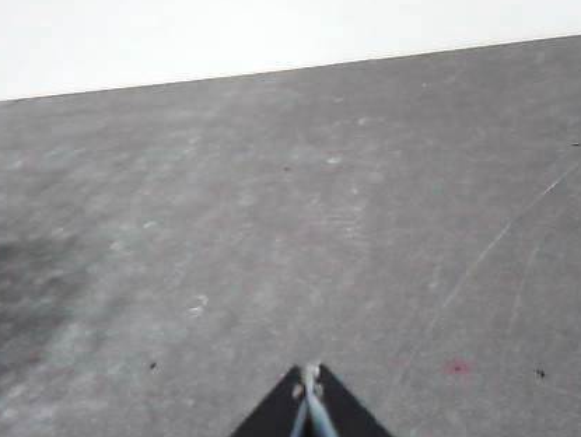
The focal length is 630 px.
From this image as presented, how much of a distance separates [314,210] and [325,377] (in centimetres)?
33.4

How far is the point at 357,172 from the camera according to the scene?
49.5 cm

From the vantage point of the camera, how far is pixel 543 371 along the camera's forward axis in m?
0.28

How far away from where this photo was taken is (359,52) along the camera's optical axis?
0.76 meters

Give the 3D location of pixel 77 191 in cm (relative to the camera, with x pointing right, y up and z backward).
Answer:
(-18.4, 2.3, -55.7)

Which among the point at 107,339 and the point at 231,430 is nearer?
the point at 231,430

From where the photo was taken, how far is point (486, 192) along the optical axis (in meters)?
0.43

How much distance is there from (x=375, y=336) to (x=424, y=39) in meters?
0.51

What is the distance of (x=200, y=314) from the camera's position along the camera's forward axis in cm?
36.7

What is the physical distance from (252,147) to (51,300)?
0.24 meters

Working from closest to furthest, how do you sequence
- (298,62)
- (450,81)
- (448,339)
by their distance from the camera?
1. (448,339)
2. (450,81)
3. (298,62)

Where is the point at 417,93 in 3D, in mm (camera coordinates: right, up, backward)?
(126, 123, -629)

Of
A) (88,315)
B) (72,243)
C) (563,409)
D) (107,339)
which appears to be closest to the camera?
(563,409)

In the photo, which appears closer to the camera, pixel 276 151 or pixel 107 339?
pixel 107 339

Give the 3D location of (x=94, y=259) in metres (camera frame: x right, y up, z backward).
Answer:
(-0.137, -0.029, -0.447)

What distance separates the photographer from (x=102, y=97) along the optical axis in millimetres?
813

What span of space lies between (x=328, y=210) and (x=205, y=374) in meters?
0.17

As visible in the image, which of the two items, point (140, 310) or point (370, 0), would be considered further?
point (370, 0)

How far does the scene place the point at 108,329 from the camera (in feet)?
1.21

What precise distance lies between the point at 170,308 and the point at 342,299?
0.341 feet

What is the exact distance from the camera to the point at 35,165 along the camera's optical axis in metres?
0.63

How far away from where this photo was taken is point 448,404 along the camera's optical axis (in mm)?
273

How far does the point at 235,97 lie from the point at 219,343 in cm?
43.0
